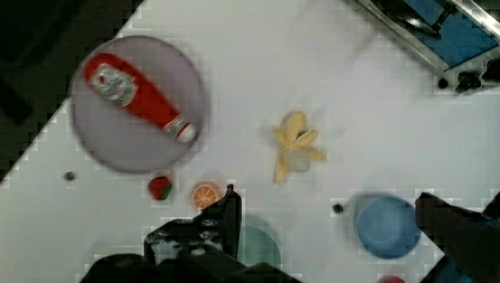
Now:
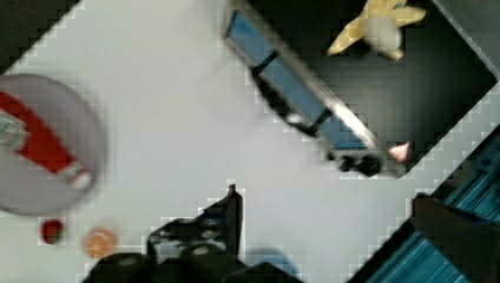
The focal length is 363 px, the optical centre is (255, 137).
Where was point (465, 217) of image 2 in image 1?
on the gripper
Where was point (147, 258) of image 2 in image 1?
on the gripper
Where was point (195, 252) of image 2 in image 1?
on the gripper
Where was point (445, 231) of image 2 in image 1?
on the gripper
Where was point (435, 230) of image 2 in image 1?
on the gripper
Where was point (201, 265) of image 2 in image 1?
on the gripper
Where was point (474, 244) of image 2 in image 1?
on the gripper
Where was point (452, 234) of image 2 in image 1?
on the gripper
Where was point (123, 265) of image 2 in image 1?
on the gripper
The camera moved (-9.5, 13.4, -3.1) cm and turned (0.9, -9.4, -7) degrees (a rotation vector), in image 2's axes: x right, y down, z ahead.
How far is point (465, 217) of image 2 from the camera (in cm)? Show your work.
Same point in image 1: it moves with the camera, so can't triangulate
Depth by eye ≈ 13.3 cm
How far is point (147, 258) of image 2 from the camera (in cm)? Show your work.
Same point in image 1: it moves with the camera, so can't triangulate
Depth by eye ≈ 10.0 cm
